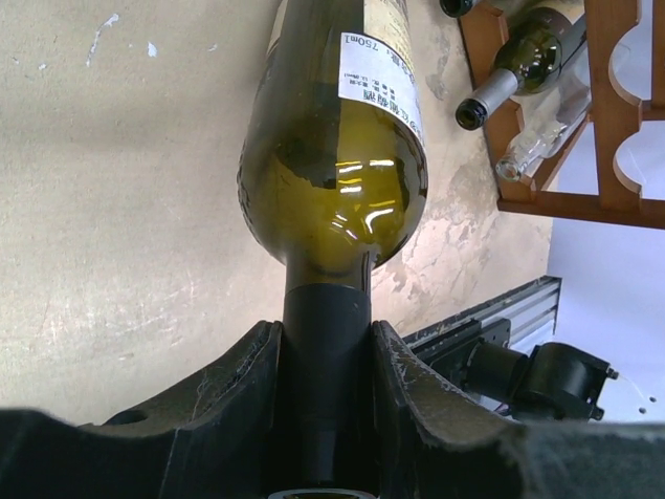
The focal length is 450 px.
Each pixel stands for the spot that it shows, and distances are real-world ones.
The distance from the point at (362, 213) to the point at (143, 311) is 17 cm.
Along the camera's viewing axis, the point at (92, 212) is 23 cm out.
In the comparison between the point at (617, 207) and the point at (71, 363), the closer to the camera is the point at (71, 363).
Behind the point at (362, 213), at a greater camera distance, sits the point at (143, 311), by 11 cm.
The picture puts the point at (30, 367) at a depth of 23 cm.
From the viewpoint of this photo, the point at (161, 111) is 25 cm away.
